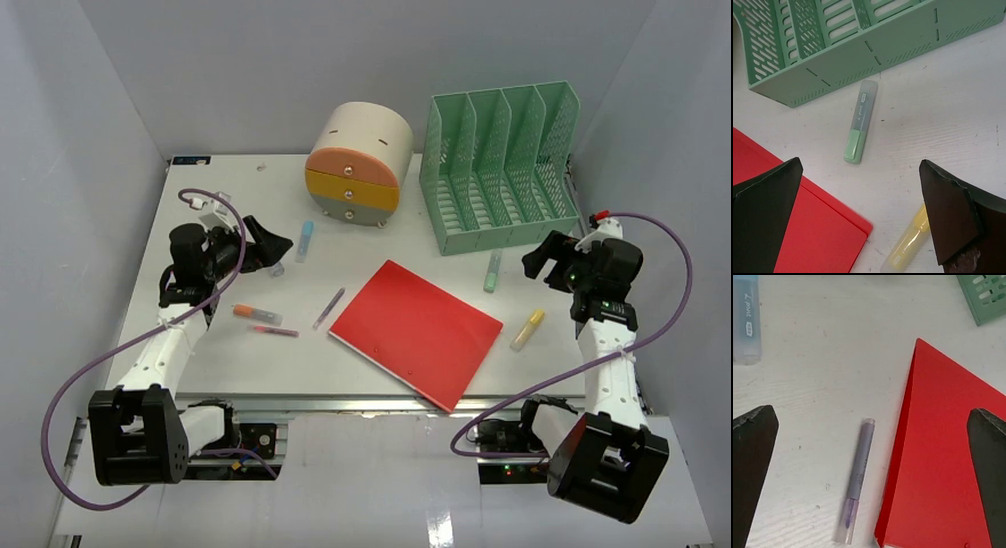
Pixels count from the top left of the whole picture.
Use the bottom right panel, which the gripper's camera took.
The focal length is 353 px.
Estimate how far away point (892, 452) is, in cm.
37.5
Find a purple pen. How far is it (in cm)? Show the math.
Position in the image: (856, 480)
Opposite edges: (842, 542), (868, 419)
Span in pixels = √((868 - 842)² + (542 - 419)²) = 126 px
Real span ≈ 11.8 cm
Depth = focal length × real span / span in pixels = 353 × 11.8 / 126 = 33.1 cm
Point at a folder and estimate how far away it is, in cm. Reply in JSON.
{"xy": [961, 453], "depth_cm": 42.8}
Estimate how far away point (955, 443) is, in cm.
42.6
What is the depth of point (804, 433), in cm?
32.3
